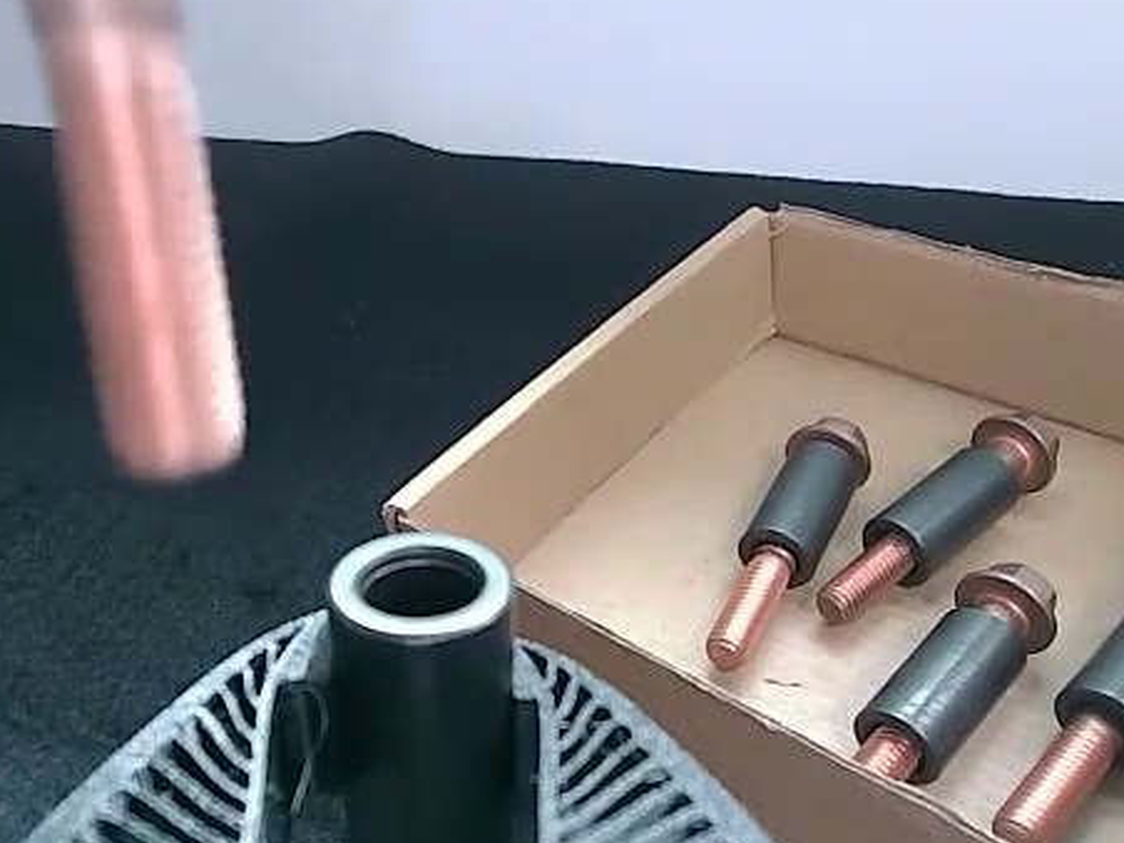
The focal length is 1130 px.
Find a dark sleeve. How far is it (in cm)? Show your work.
Pixel: (421, 727)
Endpoints: (335, 718), (516, 714)
Size in pixels = √((516 - 335)² + (718 - 714)²) = 181 px
Real size ≈ 1.9 cm
Depth = focal length · real size / size in pixels = 1130 · 1.9 / 181 = 11.9 cm
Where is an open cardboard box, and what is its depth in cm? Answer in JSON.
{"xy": [575, 401], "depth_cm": 27.3}
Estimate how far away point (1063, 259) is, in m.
0.347
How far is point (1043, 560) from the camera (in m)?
0.253
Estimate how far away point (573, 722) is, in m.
0.112
